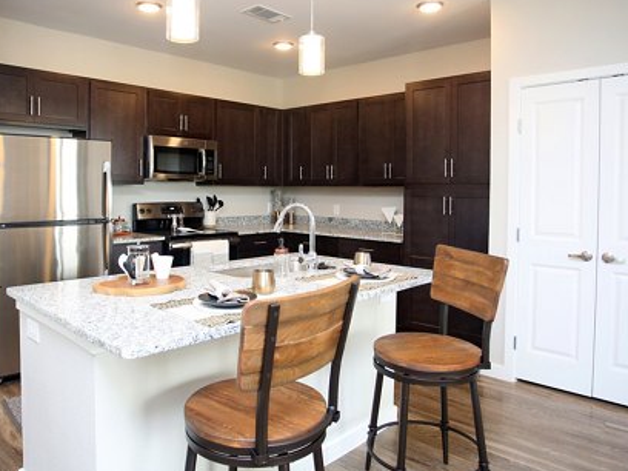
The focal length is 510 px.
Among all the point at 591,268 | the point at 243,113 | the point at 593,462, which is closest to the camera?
the point at 593,462

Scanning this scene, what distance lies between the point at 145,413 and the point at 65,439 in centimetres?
33

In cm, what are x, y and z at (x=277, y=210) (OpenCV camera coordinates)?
(-47, -32, 643)

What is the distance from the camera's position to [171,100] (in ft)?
15.9

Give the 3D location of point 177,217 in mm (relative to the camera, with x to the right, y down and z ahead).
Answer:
(-1421, -185, 5227)

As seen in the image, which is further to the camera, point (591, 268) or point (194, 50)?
point (194, 50)

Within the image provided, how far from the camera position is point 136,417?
1780 millimetres

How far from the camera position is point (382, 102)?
16.6 ft

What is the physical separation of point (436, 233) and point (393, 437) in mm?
2038

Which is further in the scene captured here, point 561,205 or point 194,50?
point 194,50

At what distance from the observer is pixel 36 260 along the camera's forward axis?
353 centimetres

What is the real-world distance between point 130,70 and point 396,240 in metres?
3.07

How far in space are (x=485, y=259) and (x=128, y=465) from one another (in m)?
1.64

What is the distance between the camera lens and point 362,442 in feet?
9.15

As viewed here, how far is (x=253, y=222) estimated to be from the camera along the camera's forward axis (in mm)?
6202

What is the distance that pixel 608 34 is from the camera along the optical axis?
10.9 feet

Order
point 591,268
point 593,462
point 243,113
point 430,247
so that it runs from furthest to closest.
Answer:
point 243,113 → point 430,247 → point 591,268 → point 593,462

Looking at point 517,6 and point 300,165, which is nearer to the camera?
point 517,6

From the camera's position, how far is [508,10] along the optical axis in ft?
12.1

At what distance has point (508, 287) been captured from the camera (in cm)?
381

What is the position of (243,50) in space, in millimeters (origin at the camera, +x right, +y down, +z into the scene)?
(-704, -1852, 5025)

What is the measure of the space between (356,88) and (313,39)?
3.31 meters

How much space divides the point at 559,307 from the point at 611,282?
364 millimetres
